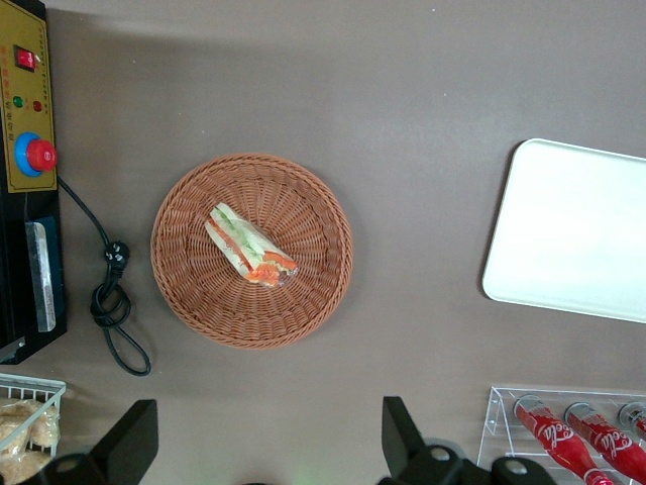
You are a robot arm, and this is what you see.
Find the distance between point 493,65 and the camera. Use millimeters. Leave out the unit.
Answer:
593
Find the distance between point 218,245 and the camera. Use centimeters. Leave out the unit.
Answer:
55.5
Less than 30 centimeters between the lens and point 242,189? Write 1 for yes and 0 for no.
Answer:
0
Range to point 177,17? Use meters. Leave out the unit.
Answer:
0.566
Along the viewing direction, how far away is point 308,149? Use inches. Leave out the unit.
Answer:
23.8
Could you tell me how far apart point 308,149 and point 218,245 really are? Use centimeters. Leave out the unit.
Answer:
20.0
